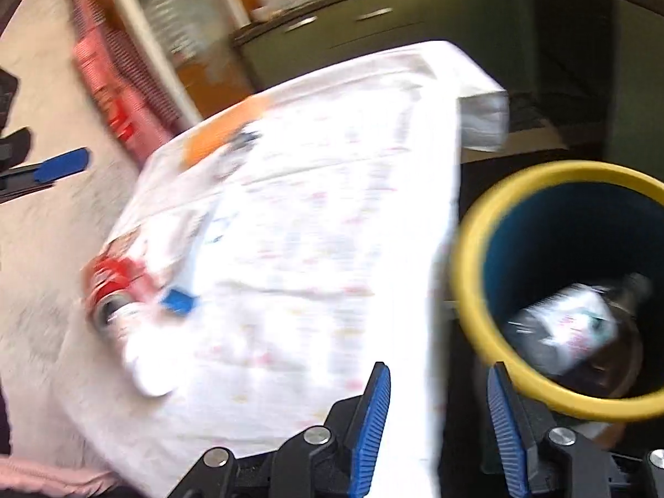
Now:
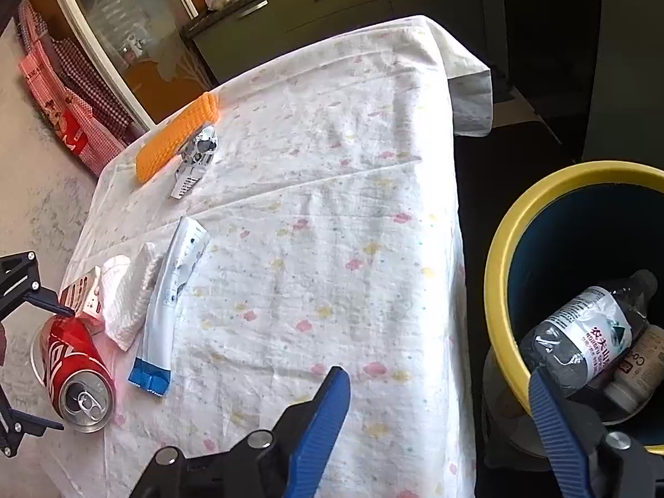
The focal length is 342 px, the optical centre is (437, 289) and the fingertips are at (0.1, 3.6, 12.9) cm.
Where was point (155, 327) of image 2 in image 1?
[191, 263]
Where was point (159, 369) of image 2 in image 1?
[189, 296]
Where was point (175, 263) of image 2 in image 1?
[214, 218]
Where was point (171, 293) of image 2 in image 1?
[207, 240]
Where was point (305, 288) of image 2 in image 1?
[314, 237]
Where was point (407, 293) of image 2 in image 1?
[389, 240]
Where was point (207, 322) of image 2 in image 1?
[236, 261]
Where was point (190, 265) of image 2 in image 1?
[226, 222]
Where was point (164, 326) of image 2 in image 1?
[198, 262]
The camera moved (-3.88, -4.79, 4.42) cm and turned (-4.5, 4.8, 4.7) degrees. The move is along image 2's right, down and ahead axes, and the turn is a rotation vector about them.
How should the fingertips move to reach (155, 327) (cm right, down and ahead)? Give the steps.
Match in image 1: (191, 263)
Lens distortion: too large to triangulate
Depth: about 16.7 cm
Right of the camera: about -18.7 cm
Down from the camera: about 2.5 cm
Offset = (right, down, depth) - fingertips = (-18.7, 2.5, 16.7) - (0.1, 3.6, 12.9) = (-18.8, -1.1, 3.8) cm
Between the fingers? no
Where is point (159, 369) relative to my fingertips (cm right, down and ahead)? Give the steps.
Match in image 1: (189, 296)
Lens distortion: too large to triangulate
Depth: about 16.5 cm
Right of the camera: about -18.4 cm
Down from the camera: about 5.3 cm
Offset = (right, down, depth) - fingertips = (-18.4, 5.3, 16.5) - (0.1, 3.6, 12.9) = (-18.5, 1.7, 3.6) cm
Between the fingers? no
